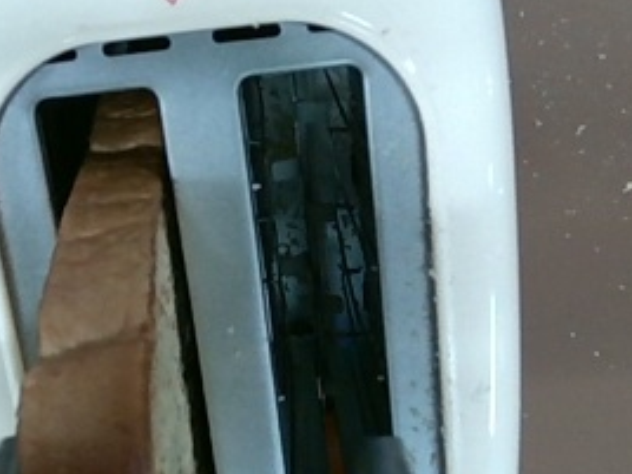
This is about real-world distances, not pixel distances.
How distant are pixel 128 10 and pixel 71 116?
3.6cm

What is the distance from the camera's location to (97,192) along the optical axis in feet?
0.61

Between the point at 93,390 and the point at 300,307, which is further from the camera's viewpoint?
the point at 300,307

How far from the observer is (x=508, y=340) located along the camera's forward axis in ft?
0.68

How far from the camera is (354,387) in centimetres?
21.9

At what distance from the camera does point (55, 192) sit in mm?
194

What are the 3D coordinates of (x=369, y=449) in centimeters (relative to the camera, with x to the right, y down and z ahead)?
(0.8, 3.5, 15.7)

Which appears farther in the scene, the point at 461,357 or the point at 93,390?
the point at 461,357

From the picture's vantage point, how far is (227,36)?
0.18m

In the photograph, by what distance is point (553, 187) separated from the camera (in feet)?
1.20

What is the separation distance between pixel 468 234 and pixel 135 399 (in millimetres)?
81

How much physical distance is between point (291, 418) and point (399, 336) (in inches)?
1.35

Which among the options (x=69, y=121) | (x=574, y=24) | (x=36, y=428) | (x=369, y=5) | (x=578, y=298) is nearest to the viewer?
(x=36, y=428)

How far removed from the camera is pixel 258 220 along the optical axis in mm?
197

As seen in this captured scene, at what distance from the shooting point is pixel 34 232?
0.629ft

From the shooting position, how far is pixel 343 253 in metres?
0.21

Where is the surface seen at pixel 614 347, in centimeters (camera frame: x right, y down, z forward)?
(12.4, 4.5, 39.6)

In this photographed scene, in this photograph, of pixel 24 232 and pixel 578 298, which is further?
pixel 578 298

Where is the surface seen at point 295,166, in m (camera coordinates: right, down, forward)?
(-0.005, -0.016, 0.199)

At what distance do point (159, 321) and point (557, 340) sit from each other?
263 millimetres

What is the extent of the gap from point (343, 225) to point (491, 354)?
0.04 meters

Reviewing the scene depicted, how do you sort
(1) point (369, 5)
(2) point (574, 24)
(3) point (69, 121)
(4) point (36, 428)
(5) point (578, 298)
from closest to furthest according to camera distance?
(4) point (36, 428) → (1) point (369, 5) → (3) point (69, 121) → (2) point (574, 24) → (5) point (578, 298)
